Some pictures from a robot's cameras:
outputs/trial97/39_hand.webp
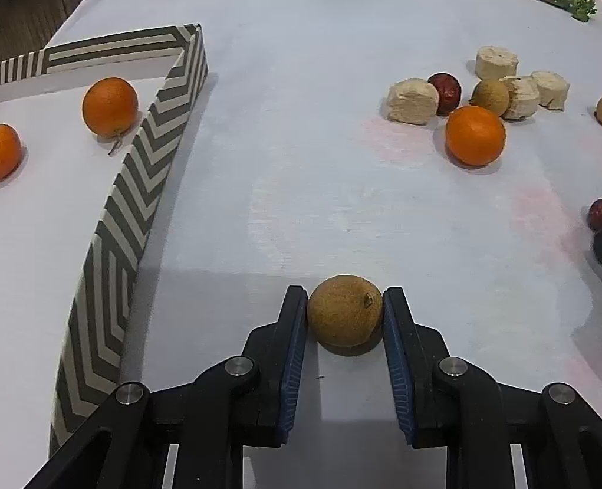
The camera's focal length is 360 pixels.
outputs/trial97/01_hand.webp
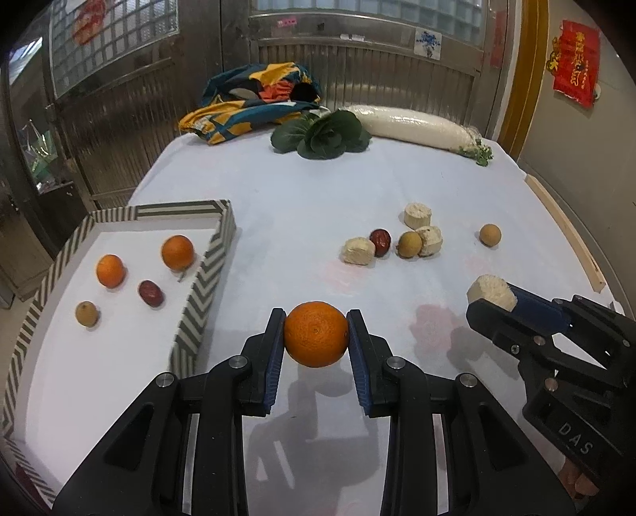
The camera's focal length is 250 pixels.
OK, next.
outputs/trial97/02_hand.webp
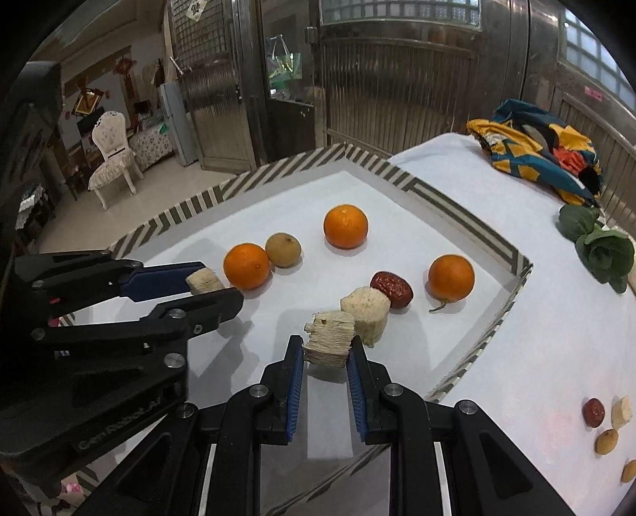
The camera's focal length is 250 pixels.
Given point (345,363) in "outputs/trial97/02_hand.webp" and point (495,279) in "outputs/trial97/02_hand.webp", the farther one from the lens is point (495,279) in "outputs/trial97/02_hand.webp".
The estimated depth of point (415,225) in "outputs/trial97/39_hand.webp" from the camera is 15.1 cm.
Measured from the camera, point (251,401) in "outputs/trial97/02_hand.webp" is 7.2 cm away.
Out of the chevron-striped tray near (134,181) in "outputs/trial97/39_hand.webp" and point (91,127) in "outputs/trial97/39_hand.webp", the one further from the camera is point (91,127) in "outputs/trial97/39_hand.webp".
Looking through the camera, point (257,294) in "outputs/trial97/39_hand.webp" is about 13.6 cm away.
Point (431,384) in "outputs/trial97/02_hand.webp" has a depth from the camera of 12.2 cm.
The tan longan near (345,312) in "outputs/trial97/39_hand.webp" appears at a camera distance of 11.0 cm.
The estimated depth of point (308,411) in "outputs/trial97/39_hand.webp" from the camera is 11.4 cm.
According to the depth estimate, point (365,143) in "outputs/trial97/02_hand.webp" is 83.0 cm from the camera.
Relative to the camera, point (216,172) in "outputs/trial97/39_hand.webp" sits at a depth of 16.7 cm.
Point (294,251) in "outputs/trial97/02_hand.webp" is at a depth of 16.5 cm.
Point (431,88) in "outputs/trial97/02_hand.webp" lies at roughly 46.9 cm from the camera.
